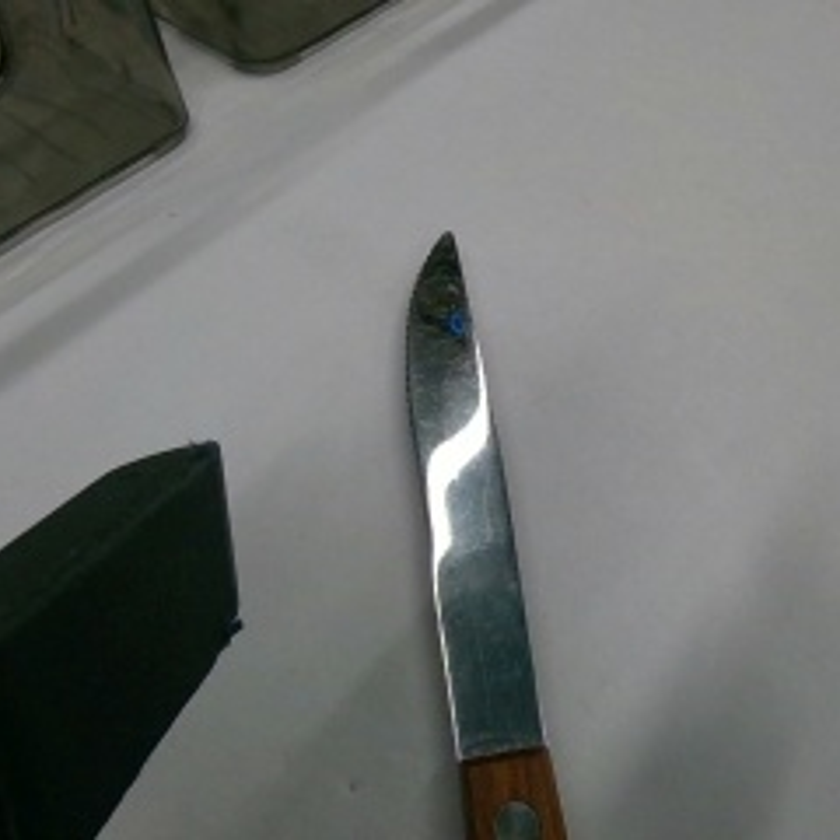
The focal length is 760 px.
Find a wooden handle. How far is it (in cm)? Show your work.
Location: (509, 778)
Opposite edges: (468, 802), (555, 793)
Apparent size = sqrt((555 - 468)^2 + (802 - 793)^2) = 87 px
Actual size: about 1.3 cm
Distance = focal length * actual size / apparent size = 760 * 1.3 / 87 = 11.4 cm
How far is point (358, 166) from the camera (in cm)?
18.7
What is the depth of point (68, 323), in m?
0.156
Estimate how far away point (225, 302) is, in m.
0.162
